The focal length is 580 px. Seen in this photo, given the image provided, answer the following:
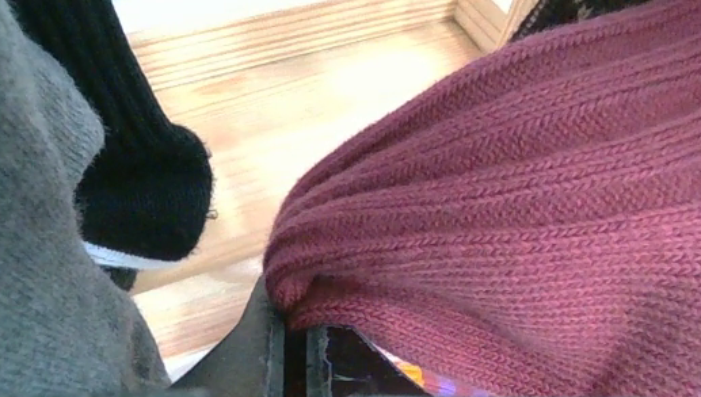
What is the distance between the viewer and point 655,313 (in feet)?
0.290

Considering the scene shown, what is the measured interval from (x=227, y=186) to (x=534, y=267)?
32.9 cm

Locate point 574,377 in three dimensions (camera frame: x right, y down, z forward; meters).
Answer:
(0.037, 0.030, 0.098)

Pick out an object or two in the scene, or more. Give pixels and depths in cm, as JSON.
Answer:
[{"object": "maroon sock", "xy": [541, 165], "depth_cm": 8.9}]

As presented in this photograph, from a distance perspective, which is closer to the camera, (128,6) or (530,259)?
(530,259)

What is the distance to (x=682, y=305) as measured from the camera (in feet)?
0.284

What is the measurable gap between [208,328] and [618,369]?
23.6cm

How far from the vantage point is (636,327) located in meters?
0.090

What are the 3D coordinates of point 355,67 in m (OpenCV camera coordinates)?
(0.003, -0.107, 0.484)

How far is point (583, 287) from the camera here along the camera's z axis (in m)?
0.090

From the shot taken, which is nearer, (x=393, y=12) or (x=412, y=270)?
(x=412, y=270)

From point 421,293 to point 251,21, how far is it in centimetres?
38.5

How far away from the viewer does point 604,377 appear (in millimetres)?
95

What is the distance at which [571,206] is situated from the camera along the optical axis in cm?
8.8

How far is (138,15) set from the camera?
20.23 inches

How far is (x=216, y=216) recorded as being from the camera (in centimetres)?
38.2
